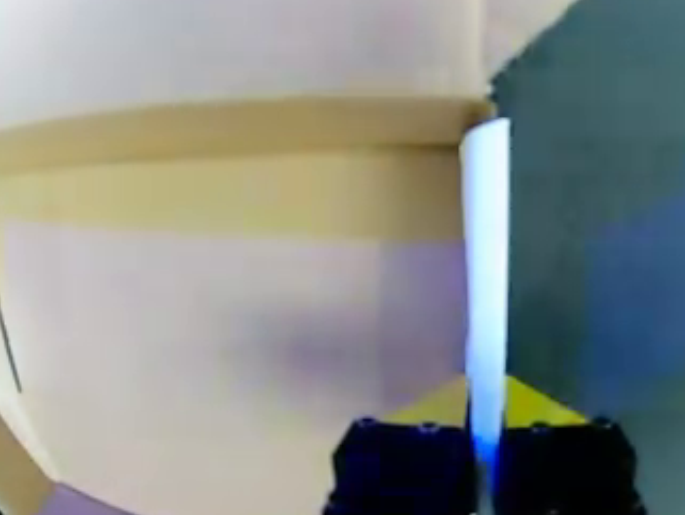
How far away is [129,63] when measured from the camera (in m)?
0.112

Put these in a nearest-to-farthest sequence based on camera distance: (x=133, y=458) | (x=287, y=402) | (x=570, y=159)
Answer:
1. (x=570, y=159)
2. (x=287, y=402)
3. (x=133, y=458)

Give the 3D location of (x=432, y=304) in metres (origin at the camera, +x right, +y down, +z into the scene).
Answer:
(0.021, 0.011, 0.104)

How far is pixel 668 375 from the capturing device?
0.098 m

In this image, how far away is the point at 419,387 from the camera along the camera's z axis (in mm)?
109

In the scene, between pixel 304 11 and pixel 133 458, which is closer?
pixel 304 11

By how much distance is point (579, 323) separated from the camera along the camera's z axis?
0.101m

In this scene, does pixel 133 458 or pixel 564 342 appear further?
pixel 133 458

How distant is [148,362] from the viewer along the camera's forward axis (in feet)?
0.420

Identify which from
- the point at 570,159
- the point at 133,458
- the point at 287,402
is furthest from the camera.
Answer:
the point at 133,458

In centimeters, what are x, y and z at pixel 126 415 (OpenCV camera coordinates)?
(-7.8, 5.4, 13.6)

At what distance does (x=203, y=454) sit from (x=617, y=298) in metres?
0.131

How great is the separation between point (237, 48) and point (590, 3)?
0.295 feet

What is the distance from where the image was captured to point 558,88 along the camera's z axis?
0.091m

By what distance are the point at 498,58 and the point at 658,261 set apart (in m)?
0.066

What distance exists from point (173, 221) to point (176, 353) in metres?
0.038

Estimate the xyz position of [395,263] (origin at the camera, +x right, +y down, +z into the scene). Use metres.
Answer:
(0.012, 0.001, 0.104)

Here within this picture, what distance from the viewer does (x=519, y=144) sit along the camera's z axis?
0.314 feet

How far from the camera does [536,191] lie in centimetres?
9.7

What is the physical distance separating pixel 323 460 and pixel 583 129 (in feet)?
0.373

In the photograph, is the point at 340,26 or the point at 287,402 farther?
the point at 287,402

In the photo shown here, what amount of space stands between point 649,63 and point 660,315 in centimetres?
6.8

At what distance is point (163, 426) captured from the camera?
132 mm
